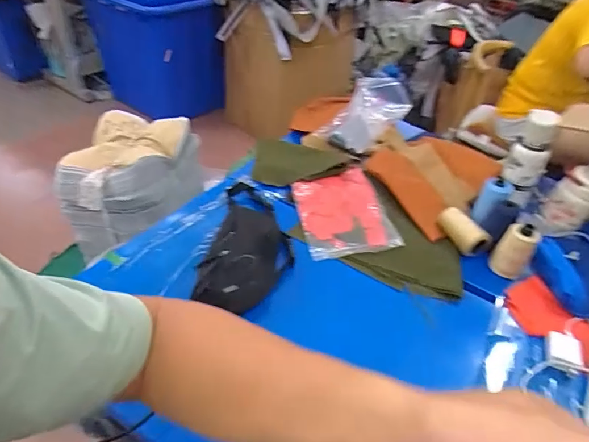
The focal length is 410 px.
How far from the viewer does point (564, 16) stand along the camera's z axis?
1318 mm

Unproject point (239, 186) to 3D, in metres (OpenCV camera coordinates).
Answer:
(-0.136, -0.086, 1.016)

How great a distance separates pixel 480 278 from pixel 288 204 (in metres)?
0.448

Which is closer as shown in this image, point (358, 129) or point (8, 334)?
point (8, 334)

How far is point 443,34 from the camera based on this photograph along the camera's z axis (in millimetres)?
2097

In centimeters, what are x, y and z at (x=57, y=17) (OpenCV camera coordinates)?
(-124.8, -106.7, 216.1)

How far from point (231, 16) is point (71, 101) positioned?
1.072 meters

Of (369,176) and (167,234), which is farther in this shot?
(369,176)

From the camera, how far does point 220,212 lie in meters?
0.941

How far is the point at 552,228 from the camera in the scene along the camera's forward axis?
3.290 feet

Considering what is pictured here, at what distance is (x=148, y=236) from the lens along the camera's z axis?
0.869 meters

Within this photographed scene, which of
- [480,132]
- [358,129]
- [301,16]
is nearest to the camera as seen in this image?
[358,129]

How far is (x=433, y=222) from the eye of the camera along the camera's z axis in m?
0.965

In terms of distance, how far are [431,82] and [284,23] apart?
0.989 m

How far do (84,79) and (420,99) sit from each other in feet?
6.329

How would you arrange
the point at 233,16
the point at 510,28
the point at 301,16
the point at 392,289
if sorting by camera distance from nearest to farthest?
the point at 392,289
the point at 301,16
the point at 233,16
the point at 510,28

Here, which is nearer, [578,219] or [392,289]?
[392,289]

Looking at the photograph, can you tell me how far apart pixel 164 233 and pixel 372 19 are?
186.7 cm

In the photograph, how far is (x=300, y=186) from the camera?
3.304ft

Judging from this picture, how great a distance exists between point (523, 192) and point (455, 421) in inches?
38.07

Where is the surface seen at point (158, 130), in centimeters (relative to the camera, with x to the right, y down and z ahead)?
(-36.4, -24.0, 109.8)

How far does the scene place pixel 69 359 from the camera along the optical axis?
248mm

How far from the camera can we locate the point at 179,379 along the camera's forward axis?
1.002 feet
